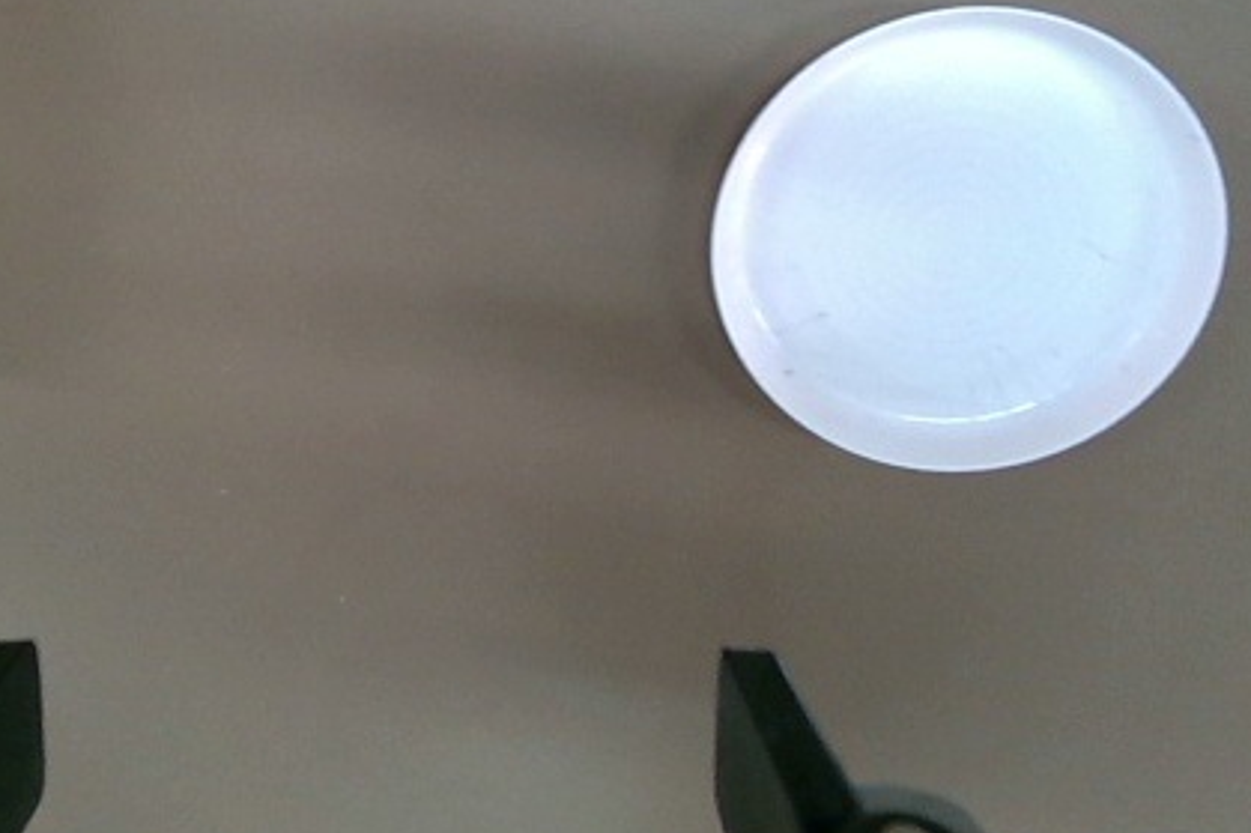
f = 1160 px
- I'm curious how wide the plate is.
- ~185 mm
